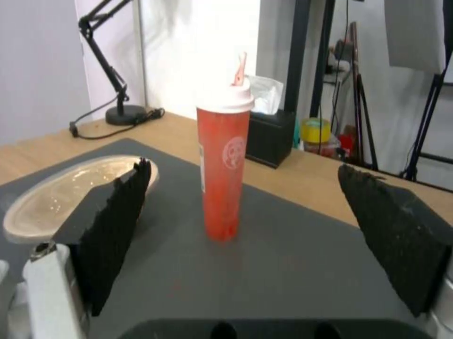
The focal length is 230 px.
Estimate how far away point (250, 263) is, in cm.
36.0
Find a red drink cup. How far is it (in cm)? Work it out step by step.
Pixel: (223, 165)
Opposite edges: (199, 153), (245, 159)
Apparent size = √((245 - 199)² + (159 - 153)²) = 46 px
Real size ≈ 6.8 cm
Distance from the camera = focal length · real size / apparent size = 230 · 6.8 / 46 = 34.0 cm
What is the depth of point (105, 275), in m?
0.086
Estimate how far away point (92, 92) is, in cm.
115.7
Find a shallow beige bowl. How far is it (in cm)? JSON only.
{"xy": [62, 190], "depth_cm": 37.5}
